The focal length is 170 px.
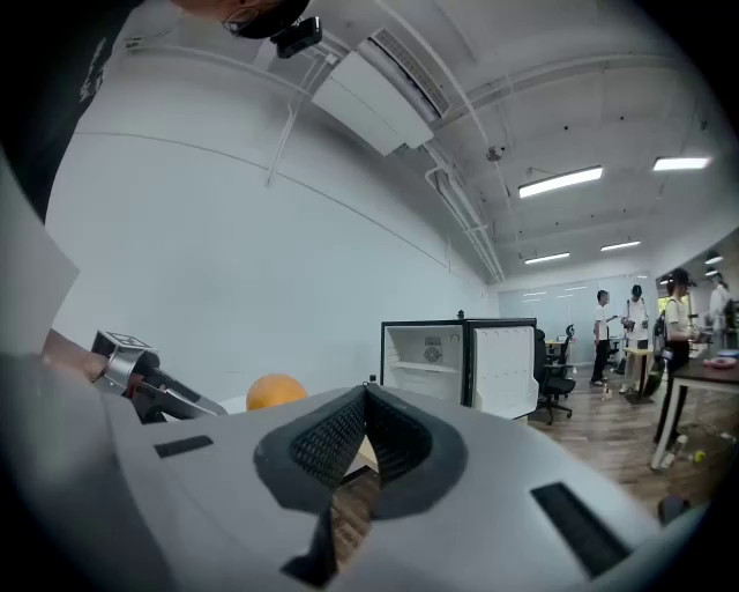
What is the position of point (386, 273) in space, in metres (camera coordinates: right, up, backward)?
(0.129, 0.195, -1.433)

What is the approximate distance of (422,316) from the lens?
1.747 metres

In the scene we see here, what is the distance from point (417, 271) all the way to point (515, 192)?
8.108 feet

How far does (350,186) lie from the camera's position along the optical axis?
1.260 m

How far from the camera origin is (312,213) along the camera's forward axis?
1008 mm

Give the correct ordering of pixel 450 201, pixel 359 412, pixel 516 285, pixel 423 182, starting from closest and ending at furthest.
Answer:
pixel 359 412 → pixel 450 201 → pixel 423 182 → pixel 516 285

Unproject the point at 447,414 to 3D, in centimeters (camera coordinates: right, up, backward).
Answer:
(3.8, -5.8, -7.2)

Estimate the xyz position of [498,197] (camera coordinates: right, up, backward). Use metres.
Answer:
(2.301, 1.801, -2.477)

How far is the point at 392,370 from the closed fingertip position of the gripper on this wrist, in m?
0.807

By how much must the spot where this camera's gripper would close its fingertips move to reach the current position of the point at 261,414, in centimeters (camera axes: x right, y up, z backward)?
(-4.7, -0.5, 3.9)

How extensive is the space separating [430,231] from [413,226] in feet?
1.350

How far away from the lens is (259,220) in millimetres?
777

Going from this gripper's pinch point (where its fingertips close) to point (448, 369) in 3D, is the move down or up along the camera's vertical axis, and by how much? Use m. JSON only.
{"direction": "down", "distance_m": 0.255}

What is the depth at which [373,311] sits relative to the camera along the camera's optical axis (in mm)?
1274

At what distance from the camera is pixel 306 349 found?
893 millimetres

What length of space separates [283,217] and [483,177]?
2.906 m

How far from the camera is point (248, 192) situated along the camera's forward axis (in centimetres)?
73.4

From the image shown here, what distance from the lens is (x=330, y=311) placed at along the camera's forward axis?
1031mm

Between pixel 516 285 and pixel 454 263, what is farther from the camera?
pixel 516 285

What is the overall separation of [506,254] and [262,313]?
5.262 metres

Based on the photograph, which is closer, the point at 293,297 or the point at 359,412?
the point at 359,412

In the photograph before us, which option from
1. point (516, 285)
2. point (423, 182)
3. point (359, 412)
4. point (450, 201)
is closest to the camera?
point (359, 412)

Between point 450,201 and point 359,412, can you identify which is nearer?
point 359,412

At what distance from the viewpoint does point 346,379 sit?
1.039 metres

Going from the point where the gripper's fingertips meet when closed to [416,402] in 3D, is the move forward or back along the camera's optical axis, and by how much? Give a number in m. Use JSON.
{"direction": "back", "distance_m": 0.020}

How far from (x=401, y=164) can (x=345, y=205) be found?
134.9 cm

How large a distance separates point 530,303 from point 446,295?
10.732 ft
